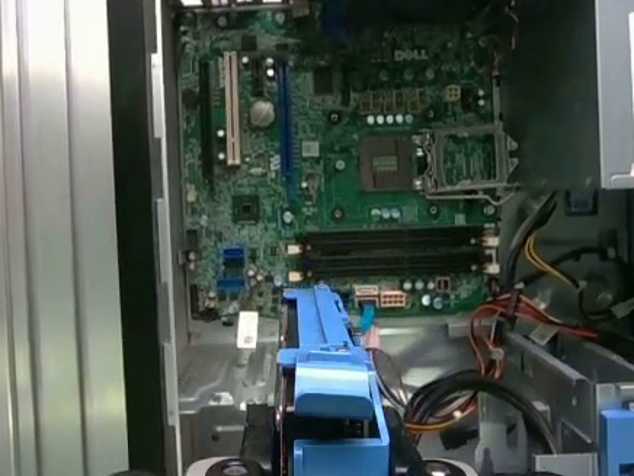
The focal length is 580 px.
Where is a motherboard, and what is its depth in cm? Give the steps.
Position in the image: (346, 160)
Edge pixels: (343, 37), (347, 304)
Size in pixels = √((347 − 343)² + (304 − 37)²) = 267 px
Real size ≈ 20.5 cm
Depth = focal length × real size ÷ size in pixels = 580 × 20.5 ÷ 267 = 44.5 cm
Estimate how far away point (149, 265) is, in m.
0.297
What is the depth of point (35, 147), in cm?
47.3
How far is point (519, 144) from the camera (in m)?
0.416
